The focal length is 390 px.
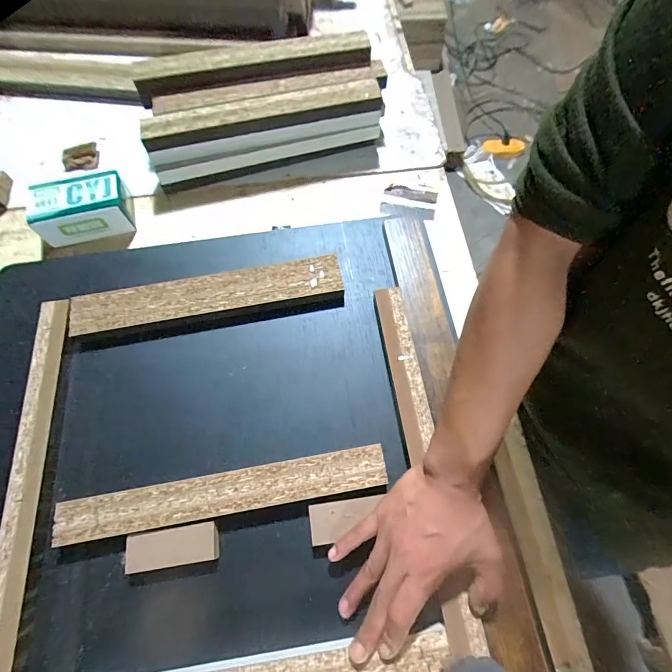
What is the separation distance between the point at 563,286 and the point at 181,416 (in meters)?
0.38

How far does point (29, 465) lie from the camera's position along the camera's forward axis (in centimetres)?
38.2

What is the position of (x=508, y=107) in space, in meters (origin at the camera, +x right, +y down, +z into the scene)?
(0.883, -1.170, 2.001)

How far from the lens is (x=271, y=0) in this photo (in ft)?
2.08

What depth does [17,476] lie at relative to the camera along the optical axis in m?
0.38

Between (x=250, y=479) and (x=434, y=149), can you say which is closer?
(x=250, y=479)

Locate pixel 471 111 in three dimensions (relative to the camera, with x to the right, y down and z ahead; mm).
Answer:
(678, -1120, 1945)

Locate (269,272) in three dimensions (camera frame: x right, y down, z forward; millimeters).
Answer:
(-78, -75, 460)

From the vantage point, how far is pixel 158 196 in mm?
545

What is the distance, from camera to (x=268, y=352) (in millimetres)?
442

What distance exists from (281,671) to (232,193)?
0.56 metres

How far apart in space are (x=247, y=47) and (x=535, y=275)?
48.7 cm

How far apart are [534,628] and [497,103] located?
232.7 centimetres

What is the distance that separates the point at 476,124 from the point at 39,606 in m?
2.22

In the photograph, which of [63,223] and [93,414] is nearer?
[93,414]

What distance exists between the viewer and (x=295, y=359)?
1.443ft

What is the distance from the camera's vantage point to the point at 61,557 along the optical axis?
0.36m

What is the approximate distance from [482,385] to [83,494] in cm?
39.0

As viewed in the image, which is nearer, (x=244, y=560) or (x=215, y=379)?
(x=244, y=560)

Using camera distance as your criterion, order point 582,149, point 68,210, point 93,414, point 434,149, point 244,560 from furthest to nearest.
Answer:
point 434,149 → point 68,210 → point 93,414 → point 244,560 → point 582,149

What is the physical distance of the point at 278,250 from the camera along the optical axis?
20.03 inches

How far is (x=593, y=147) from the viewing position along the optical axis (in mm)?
203

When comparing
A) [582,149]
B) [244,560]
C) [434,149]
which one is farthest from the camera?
[434,149]
